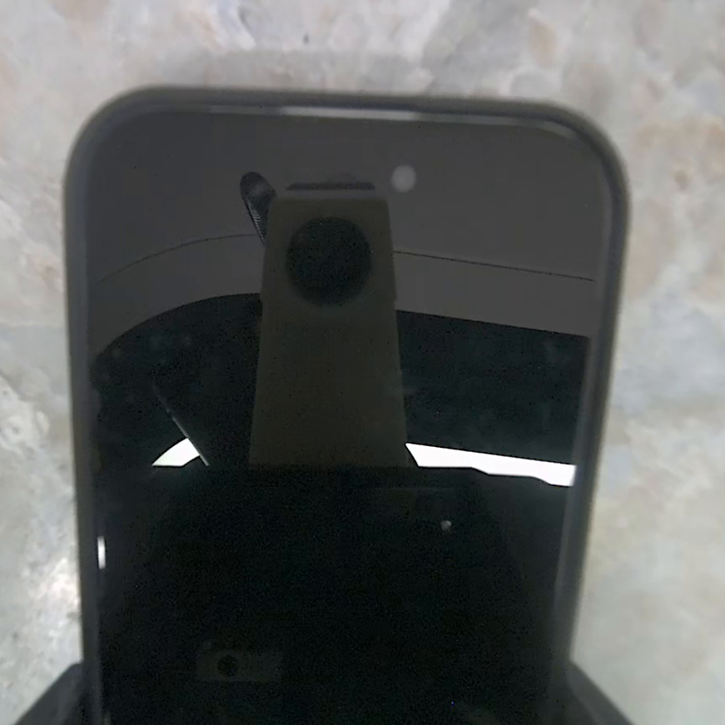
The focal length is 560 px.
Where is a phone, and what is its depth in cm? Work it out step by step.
Position in the image: (342, 269)
Edges: (76, 482), (593, 482)
Size in the image = 593 - 76 = 517 px
Physical size: about 8.3 cm
Depth = focal length * physical size / size in the image = 560 * 8.3 / 517 = 9.0 cm
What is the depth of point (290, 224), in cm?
8.2
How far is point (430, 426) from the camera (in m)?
0.086
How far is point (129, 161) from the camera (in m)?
0.082
